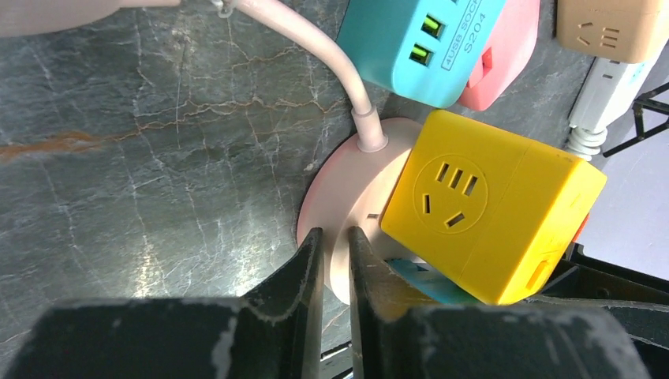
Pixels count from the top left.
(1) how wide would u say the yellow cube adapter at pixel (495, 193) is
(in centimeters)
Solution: 7.0cm
